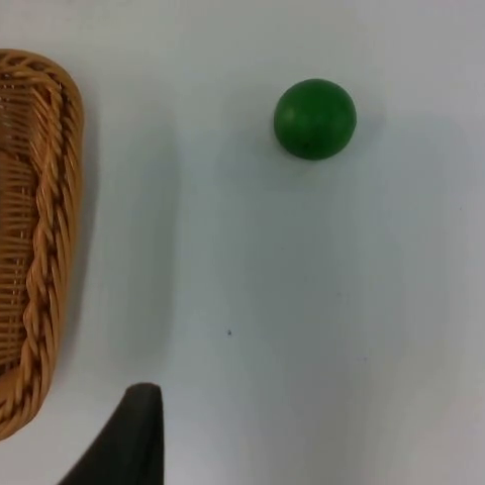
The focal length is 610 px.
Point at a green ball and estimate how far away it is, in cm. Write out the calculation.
Pixel: (314, 119)
Endpoints: (274, 119), (356, 119)
Apparent size = 356 - 274 = 82 px
True size ≈ 4.4 cm
Distance = focal length · true size / apparent size = 610 · 4.4 / 82 = 32.7 cm
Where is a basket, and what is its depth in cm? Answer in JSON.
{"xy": [55, 253], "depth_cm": 29.2}
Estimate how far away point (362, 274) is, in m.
0.345
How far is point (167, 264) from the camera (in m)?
0.350
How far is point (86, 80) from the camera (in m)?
0.378
